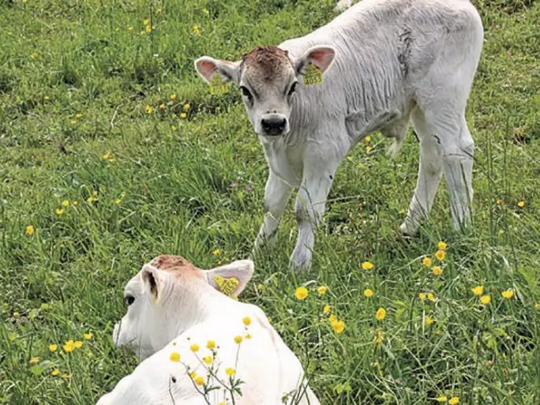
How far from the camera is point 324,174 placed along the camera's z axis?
5.16 metres

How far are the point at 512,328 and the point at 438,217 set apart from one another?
5.44 feet

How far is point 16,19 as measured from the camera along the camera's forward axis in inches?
395

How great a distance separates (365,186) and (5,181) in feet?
9.30

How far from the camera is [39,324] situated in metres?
4.65

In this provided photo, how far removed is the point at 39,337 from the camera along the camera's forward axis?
4377mm

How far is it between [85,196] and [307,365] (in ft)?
11.3

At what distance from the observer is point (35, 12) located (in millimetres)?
10309

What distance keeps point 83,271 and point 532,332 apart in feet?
8.36

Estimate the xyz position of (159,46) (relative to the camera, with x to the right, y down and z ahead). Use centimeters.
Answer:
(-109, -154, 865)

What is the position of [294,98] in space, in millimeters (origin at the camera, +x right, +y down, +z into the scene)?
(140, -605, 5098)

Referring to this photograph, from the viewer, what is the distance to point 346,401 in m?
3.62

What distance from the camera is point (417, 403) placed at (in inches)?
131

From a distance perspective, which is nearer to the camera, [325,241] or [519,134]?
[325,241]

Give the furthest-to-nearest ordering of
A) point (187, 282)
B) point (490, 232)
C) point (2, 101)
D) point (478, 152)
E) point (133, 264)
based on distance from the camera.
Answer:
1. point (2, 101)
2. point (478, 152)
3. point (133, 264)
4. point (490, 232)
5. point (187, 282)

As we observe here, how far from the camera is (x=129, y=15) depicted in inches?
375

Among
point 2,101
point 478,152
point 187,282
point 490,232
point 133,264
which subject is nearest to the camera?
point 187,282

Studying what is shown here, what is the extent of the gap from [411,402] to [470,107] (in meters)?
4.46

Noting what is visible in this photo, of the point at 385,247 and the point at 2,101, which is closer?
the point at 385,247

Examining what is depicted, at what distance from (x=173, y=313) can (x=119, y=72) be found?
215 inches

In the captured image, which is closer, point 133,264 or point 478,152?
point 133,264

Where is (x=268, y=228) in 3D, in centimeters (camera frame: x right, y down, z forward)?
(-1, 16, 530)

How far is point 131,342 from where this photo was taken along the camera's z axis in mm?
3720
